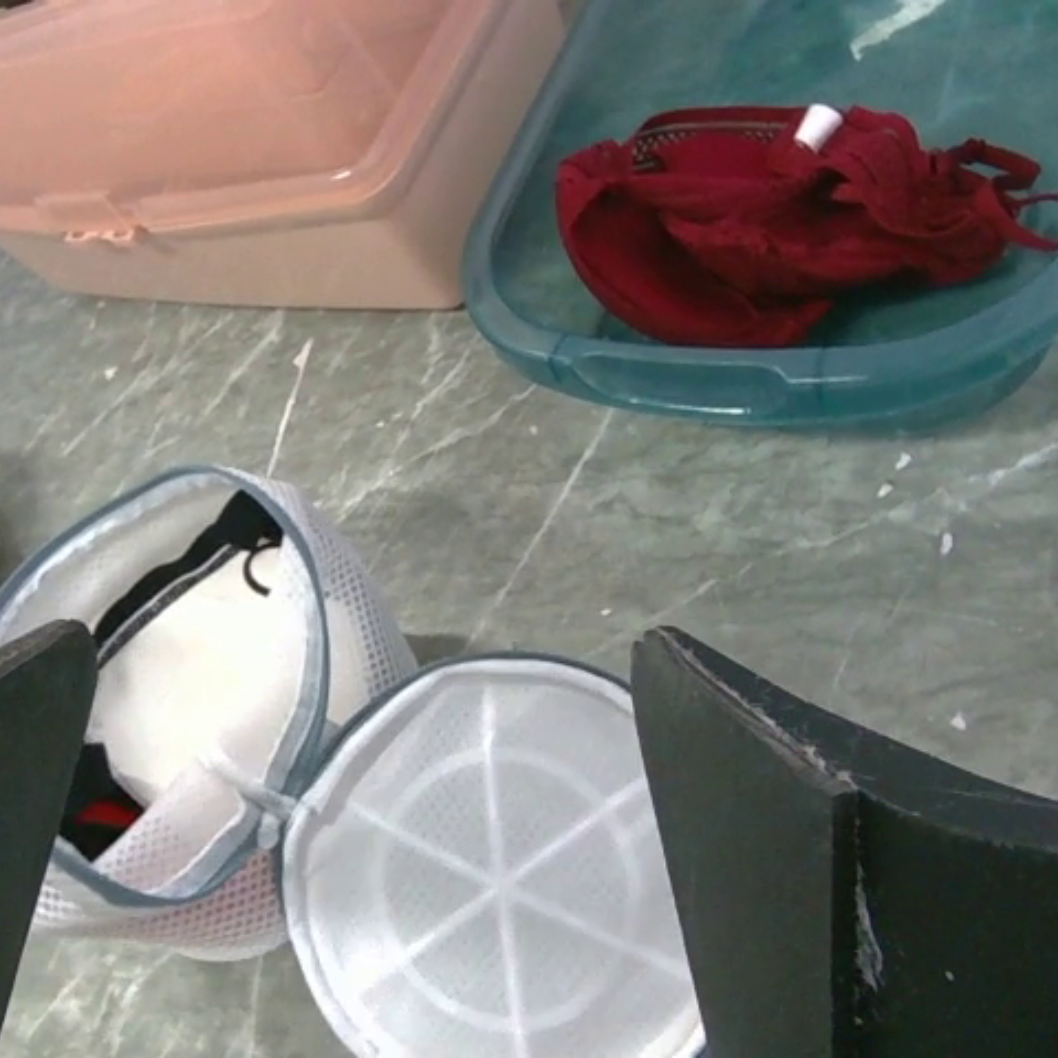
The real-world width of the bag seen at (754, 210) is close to 3.4 in.
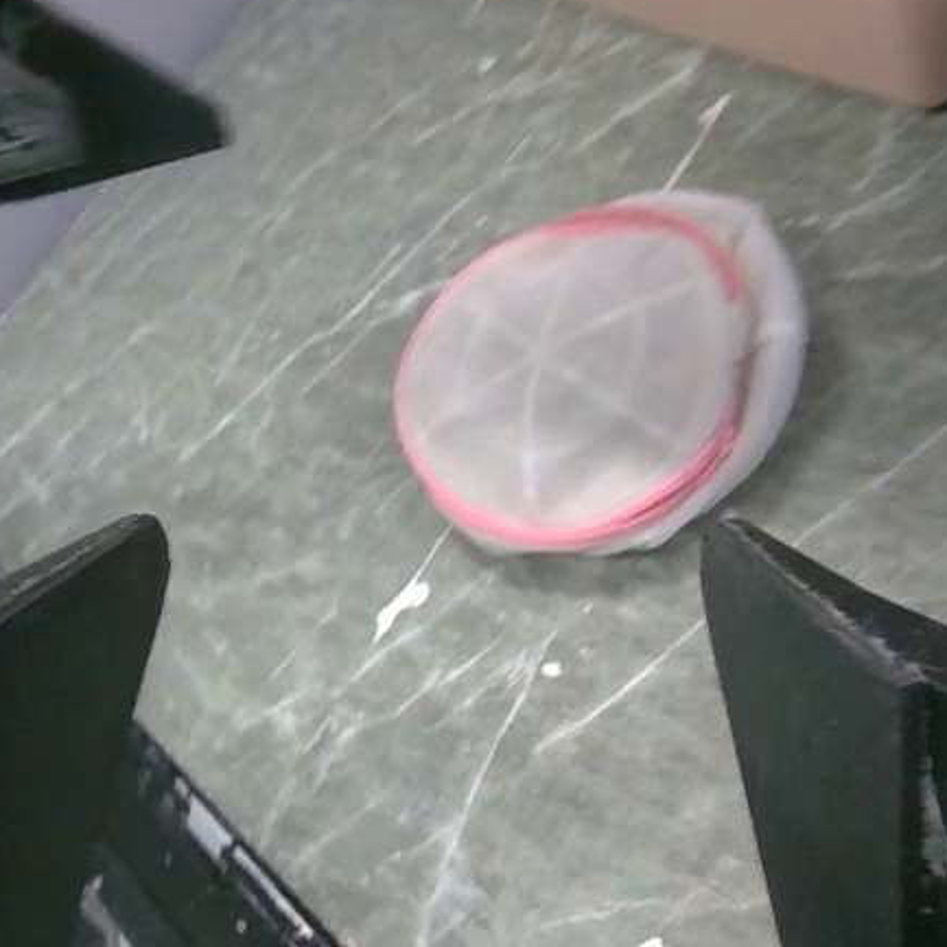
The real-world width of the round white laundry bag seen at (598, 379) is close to 7.1 in.
